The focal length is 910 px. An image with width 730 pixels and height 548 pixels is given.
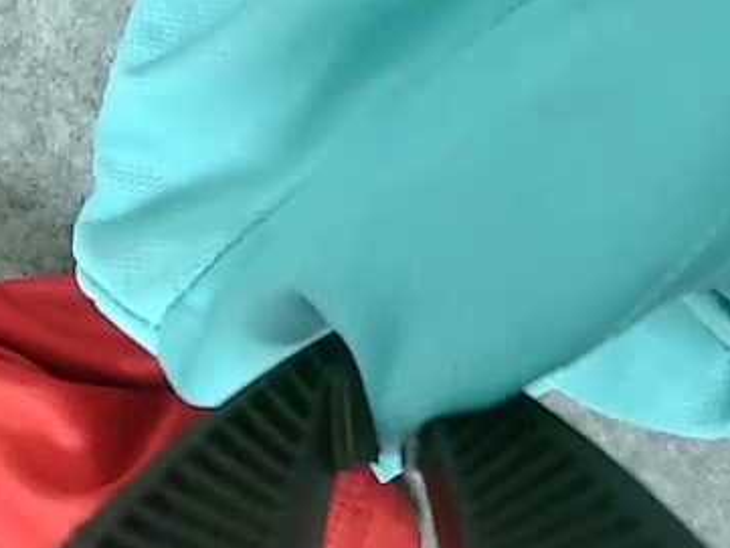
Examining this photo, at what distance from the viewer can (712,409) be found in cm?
16.0

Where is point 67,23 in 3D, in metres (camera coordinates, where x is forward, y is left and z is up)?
(0.209, 0.067, 0.057)

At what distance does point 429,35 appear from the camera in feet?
0.47

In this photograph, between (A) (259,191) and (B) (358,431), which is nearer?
(B) (358,431)

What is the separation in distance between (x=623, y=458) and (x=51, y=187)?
5.72 inches

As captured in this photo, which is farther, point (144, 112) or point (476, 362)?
point (144, 112)

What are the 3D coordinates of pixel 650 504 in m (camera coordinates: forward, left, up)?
(0.093, -0.029, -0.023)

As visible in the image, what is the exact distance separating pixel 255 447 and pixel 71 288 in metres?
0.12

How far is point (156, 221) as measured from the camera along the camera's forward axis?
0.515 feet

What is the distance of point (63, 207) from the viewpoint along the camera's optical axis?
22.2 cm

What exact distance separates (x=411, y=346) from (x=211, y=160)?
0.168ft

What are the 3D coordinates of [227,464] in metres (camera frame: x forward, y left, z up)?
(0.104, 0.015, -0.021)

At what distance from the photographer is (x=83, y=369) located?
7.87 inches

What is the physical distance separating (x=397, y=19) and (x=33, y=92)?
0.356 ft

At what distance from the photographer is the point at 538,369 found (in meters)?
0.12

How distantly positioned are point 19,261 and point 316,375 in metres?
0.13

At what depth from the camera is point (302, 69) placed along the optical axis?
5.85 inches

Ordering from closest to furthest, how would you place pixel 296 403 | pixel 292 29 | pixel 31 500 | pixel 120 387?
pixel 296 403 < pixel 292 29 < pixel 31 500 < pixel 120 387

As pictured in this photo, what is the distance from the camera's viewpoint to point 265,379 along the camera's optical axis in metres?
0.12

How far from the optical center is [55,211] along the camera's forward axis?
223 millimetres

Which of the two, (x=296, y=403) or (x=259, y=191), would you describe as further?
(x=259, y=191)

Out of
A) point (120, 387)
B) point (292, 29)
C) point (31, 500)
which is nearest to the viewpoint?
point (292, 29)

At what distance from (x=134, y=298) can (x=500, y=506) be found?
0.274 feet
